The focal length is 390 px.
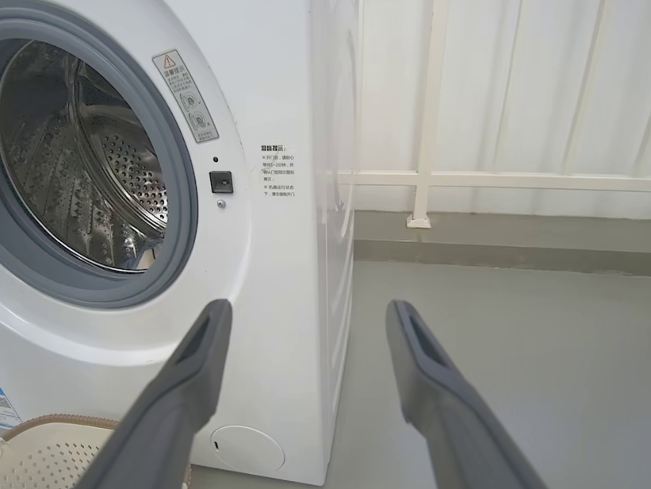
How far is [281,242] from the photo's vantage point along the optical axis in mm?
361

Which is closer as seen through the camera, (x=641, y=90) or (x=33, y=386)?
(x=33, y=386)

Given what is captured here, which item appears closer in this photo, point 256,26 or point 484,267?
point 256,26

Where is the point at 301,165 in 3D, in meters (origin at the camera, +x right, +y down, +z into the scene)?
(-0.020, -0.065, 0.326)

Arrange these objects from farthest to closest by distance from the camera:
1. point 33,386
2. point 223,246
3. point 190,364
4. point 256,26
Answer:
point 33,386 > point 223,246 > point 256,26 > point 190,364

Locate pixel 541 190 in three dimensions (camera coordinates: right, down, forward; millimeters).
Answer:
(636, -159, 1192)

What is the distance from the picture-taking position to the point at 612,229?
1.151 m

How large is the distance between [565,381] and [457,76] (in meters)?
0.751

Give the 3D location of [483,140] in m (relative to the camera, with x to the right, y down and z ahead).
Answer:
(0.427, -0.282, 1.089)

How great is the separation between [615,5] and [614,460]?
97.1 cm

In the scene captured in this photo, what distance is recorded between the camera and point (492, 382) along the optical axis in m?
0.725

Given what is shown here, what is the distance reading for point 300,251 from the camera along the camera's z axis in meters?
0.362

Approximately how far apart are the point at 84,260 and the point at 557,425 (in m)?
0.770

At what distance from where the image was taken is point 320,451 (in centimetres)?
48.8

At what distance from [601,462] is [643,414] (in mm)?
145

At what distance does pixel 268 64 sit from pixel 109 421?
1.558ft

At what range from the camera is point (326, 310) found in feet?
1.432

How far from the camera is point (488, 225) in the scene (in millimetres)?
1183

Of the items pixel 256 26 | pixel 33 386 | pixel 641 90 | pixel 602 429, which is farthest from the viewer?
pixel 641 90

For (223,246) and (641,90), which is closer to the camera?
(223,246)

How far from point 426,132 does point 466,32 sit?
0.253m

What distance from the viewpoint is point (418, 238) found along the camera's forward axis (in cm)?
112.0

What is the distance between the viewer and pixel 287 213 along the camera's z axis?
1.139 ft
